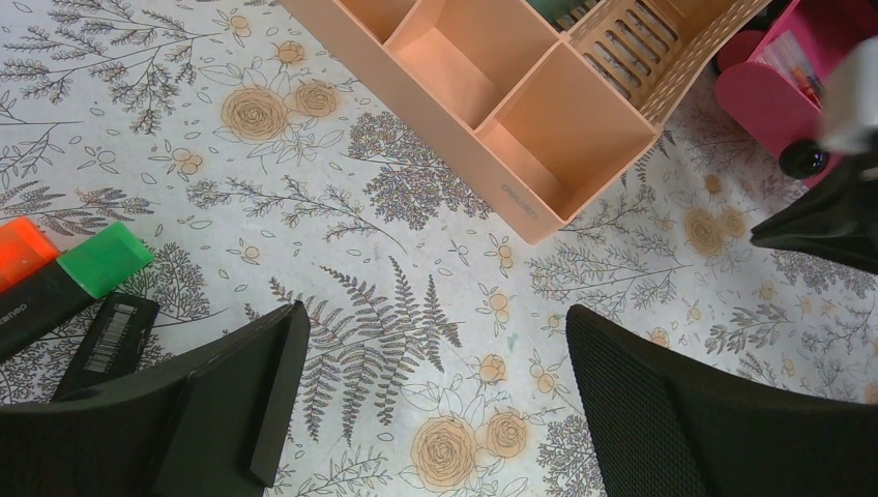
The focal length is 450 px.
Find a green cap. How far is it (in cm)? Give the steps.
Pixel: (105, 260)
Endpoints: (90, 238), (123, 283)
Size in pixels = sqrt((123 - 90)^2 + (283 - 238)^2) = 56 px
Physical size ≈ 2.7 cm
Depth = focal length * physical size / size in pixels = 450 * 2.7 / 56 = 21.7 cm
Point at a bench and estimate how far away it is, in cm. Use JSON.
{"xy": [312, 155], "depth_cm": 28.5}
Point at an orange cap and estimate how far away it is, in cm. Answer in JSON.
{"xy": [21, 254], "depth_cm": 20.8}
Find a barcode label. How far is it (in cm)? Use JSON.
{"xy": [108, 335], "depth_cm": 20.9}
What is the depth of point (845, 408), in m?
0.047
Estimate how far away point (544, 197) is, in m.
0.334
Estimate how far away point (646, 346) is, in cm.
10.3
